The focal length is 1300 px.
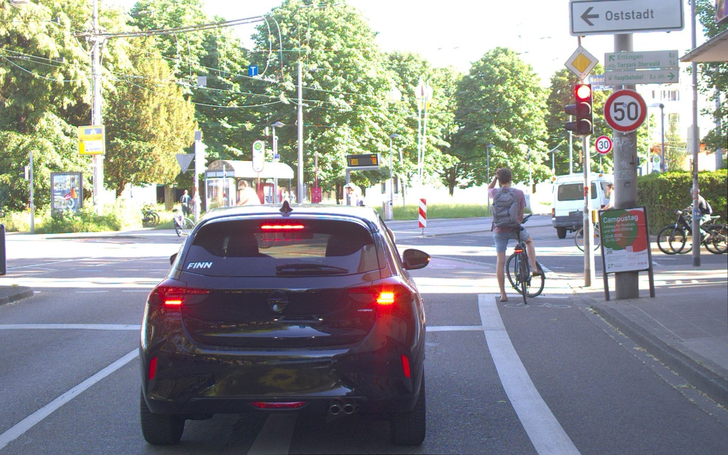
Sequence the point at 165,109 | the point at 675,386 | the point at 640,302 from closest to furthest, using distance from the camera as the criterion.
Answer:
the point at 675,386
the point at 640,302
the point at 165,109

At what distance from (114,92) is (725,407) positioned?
183 feet

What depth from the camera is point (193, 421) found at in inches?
293

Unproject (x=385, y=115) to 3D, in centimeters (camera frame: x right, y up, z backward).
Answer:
(141, 638, -7794)

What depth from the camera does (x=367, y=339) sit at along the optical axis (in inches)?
287

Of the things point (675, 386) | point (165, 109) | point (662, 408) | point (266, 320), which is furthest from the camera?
point (165, 109)

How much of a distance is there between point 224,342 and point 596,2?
1180cm

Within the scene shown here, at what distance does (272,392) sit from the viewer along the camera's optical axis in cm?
716

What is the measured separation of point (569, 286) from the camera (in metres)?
21.6

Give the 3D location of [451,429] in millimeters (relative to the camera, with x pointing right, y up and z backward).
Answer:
(584, -1332, -8454)

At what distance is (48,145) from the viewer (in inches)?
2365

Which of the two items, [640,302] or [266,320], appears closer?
[266,320]

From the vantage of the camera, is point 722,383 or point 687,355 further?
point 687,355

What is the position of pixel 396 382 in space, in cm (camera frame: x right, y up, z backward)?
(19, -88, -726)

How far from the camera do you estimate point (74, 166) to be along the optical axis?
60921 millimetres

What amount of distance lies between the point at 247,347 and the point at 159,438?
844 mm

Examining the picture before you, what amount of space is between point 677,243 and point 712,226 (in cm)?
93

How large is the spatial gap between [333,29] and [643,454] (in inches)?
2699

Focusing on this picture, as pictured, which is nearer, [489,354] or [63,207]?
[489,354]

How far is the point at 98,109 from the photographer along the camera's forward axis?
66013 millimetres

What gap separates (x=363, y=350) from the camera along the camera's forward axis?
23.9 ft

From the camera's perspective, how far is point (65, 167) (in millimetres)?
60872

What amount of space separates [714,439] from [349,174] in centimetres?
6842
